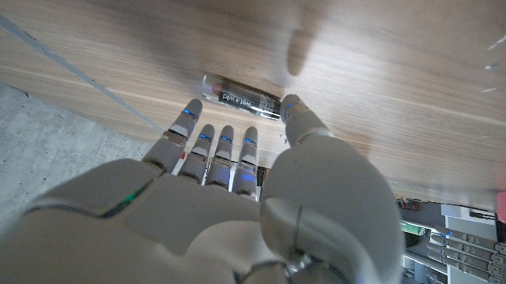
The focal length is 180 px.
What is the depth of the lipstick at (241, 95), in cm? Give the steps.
True span ≈ 2.1 cm
Opposite edges: (238, 108), (245, 85)
Apparent span = √((245 − 238)² + (108 − 85)²) = 24 px
Distance from the camera = focal length × true span / apparent span = 180 × 2.1 / 24 = 15.8 cm
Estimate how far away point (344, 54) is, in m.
0.107
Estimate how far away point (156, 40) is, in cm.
12.9
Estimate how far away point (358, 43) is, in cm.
9.8
